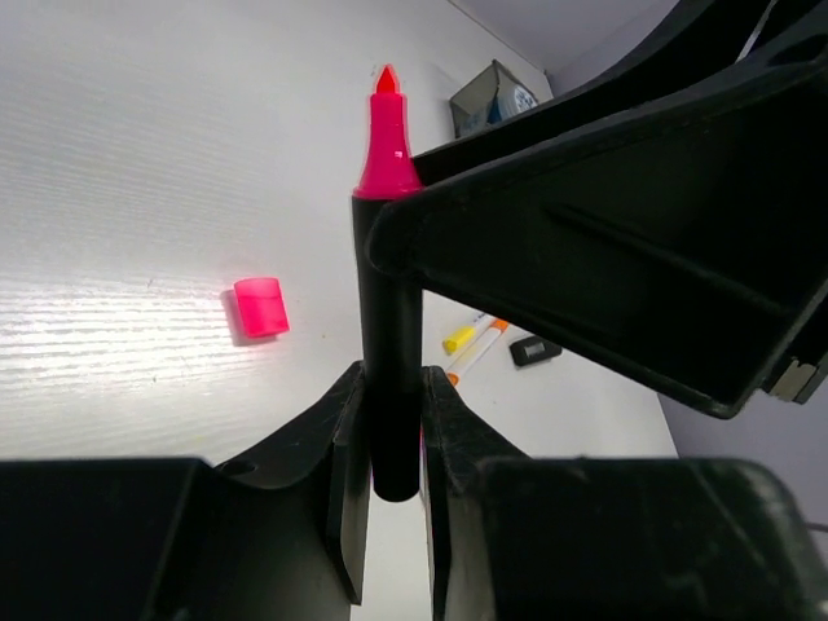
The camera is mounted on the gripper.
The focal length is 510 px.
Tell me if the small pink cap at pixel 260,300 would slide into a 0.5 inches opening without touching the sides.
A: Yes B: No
B

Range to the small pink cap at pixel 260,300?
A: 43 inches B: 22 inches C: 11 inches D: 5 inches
C

